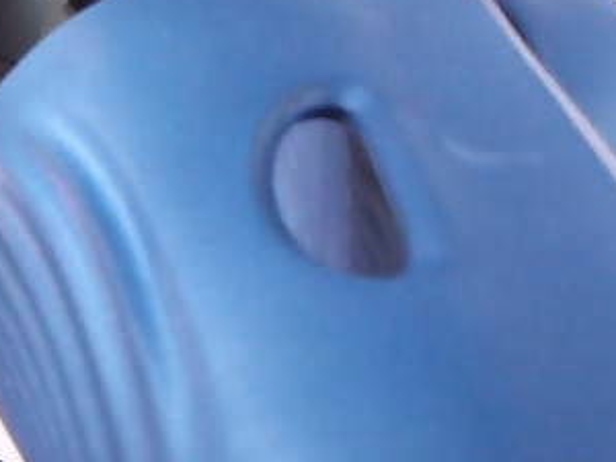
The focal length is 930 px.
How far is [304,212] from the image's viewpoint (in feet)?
0.361

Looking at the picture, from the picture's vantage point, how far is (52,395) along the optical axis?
4.25 inches

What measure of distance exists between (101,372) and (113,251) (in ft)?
0.045

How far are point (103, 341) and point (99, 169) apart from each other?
2.1cm

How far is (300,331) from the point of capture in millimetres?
96

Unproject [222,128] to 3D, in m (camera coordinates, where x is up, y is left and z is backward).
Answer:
(0.012, 0.010, -0.110)

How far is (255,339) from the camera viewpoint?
95 mm

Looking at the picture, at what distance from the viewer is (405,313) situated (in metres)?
0.097

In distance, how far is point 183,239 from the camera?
103mm

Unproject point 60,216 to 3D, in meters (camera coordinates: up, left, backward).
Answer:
(0.002, 0.029, -0.109)

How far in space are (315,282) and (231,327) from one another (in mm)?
10

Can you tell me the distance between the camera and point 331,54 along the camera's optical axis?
118 mm

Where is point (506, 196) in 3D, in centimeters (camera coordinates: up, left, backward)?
(0.4, -2.2, -10.8)

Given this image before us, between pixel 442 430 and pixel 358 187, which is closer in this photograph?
pixel 442 430

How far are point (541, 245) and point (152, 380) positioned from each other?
0.044m

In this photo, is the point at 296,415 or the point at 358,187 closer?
the point at 296,415

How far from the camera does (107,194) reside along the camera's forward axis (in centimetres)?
10.7

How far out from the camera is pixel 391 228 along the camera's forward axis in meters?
0.110
